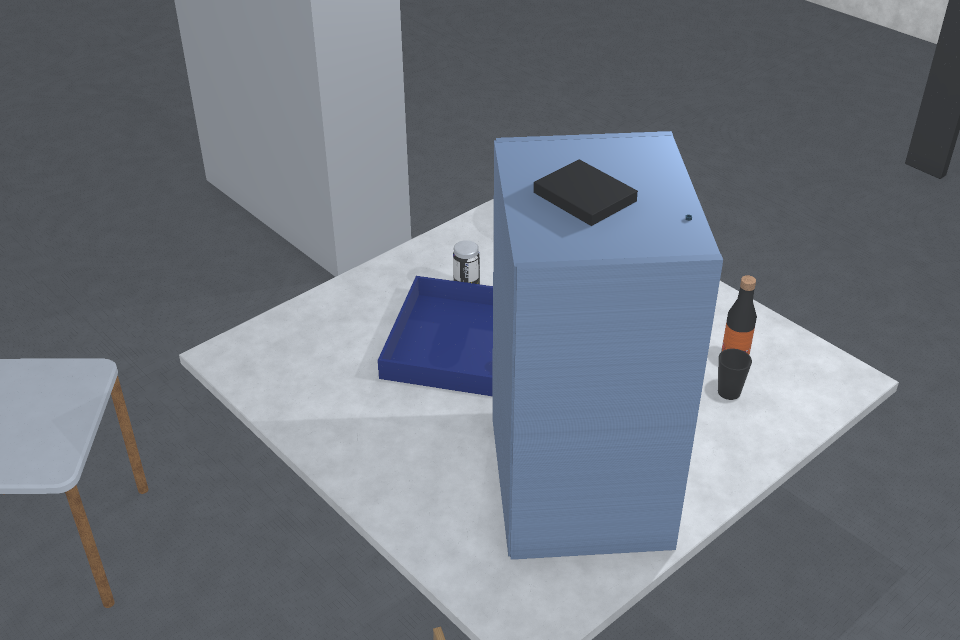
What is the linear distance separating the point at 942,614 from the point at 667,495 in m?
1.24

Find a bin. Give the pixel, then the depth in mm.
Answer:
(442,337), 2555 mm

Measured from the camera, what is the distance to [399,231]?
398.5 cm

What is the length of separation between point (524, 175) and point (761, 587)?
1.52 metres

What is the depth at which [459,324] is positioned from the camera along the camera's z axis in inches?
102.00

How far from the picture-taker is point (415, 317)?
2.61 m

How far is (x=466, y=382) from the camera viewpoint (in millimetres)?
2401

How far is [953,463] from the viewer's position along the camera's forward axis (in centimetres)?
322.1

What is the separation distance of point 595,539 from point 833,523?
1249mm

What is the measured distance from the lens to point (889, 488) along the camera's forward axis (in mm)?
3148

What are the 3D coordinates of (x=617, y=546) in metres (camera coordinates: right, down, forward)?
(0.249, 0.411, 2.070)

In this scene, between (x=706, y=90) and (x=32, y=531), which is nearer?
(x=32, y=531)

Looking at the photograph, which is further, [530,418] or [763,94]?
[763,94]

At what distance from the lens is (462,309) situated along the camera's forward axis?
2633 millimetres

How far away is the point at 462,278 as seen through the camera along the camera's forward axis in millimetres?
2631

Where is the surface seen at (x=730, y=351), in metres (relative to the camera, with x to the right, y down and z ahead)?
(0.524, 0.066, 2.386)

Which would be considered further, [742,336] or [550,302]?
[742,336]

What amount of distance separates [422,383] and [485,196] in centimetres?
196.5

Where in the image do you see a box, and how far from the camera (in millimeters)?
(585, 192), 1778 millimeters
